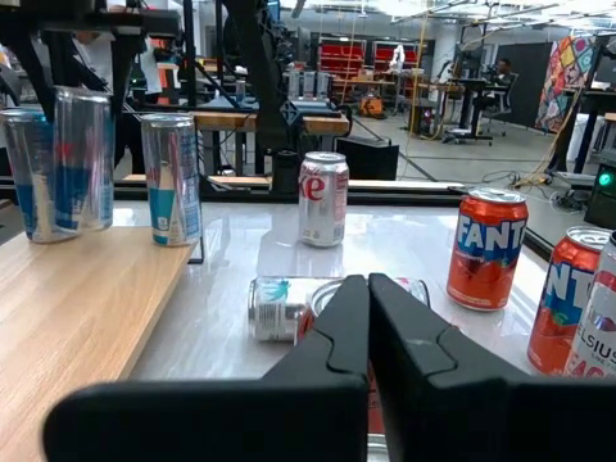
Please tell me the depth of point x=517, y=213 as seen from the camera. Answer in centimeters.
39.9cm, roughly.
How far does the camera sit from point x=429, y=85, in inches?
172.0in or so.
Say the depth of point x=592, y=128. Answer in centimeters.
Maybe 352.0cm.
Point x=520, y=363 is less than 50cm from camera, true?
yes
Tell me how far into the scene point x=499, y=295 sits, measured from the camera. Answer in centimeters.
Point x=499, y=295 sits about 42.7cm away.
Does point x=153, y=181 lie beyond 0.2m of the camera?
yes
